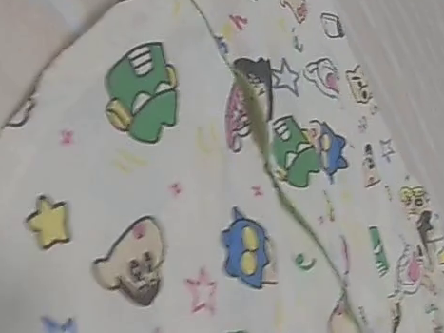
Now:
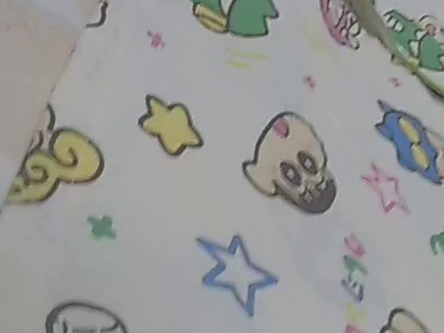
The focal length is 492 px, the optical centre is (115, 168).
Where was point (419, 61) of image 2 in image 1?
[287, 174]
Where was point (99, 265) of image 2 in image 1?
out of view
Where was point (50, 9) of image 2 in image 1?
out of view
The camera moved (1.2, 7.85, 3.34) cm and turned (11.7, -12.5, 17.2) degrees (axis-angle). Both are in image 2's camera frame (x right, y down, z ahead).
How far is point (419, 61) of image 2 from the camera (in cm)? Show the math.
In image 1: (287, 174)
Lens distortion: too large to triangulate
Estimated depth ~ 25.7 cm
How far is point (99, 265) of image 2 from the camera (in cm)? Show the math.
In image 1: out of view, so can't triangulate
Estimated depth ~ 12.2 cm
